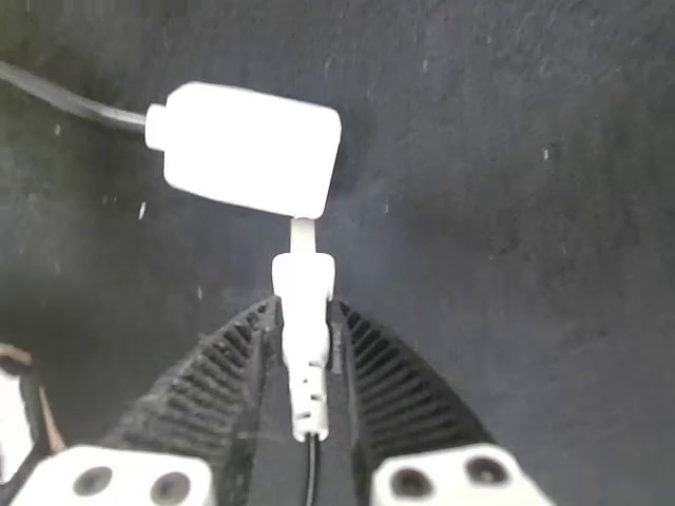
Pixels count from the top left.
Q: Taking the small plug near (304,349) as the closer one, how much farther is the spot at (23,312) in cm? Leave out the unit.
A: 7.1
